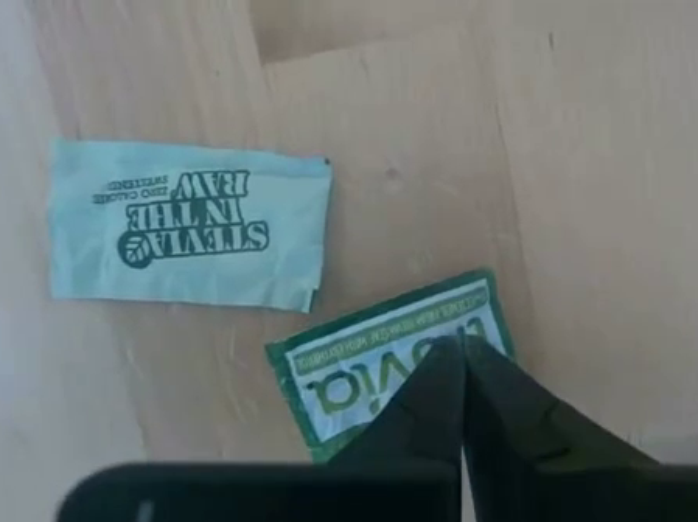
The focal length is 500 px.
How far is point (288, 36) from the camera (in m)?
0.104
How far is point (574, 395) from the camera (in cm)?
11.1
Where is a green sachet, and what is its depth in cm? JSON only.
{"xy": [344, 364], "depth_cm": 11.0}
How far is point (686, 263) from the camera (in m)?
0.107
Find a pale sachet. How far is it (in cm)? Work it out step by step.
Position in the image: (188, 224)
Edges: (49, 217), (324, 232)
Apparent span = √((324 - 49)² + (232 - 217)²) = 275 px
Actual span ≈ 6.1 cm
Depth = focal length × actual span / apparent span = 500 × 6.1 / 275 = 11.1 cm
